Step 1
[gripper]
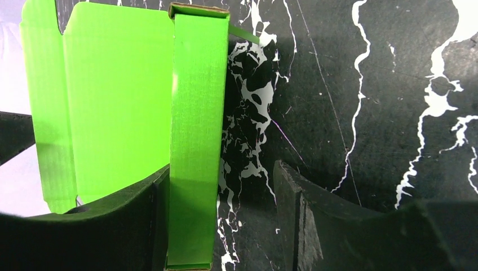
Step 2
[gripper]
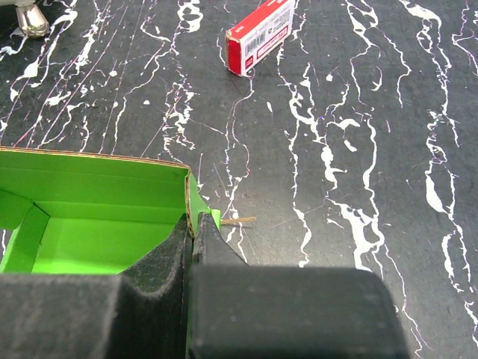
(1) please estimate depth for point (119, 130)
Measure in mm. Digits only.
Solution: 255
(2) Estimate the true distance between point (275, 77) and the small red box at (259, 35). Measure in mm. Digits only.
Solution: 37
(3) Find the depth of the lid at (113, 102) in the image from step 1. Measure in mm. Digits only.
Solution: 153
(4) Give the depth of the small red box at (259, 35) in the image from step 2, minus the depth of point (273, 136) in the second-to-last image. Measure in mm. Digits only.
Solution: 109
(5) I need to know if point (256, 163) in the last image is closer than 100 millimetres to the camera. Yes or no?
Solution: No
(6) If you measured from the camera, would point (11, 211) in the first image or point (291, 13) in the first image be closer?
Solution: point (291, 13) in the first image
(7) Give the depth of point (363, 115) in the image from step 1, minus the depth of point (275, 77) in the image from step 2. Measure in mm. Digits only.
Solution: -165
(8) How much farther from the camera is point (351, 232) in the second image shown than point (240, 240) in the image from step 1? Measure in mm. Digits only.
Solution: 33
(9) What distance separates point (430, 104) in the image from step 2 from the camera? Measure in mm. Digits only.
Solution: 268
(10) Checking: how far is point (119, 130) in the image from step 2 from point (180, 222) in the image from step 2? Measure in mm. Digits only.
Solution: 158
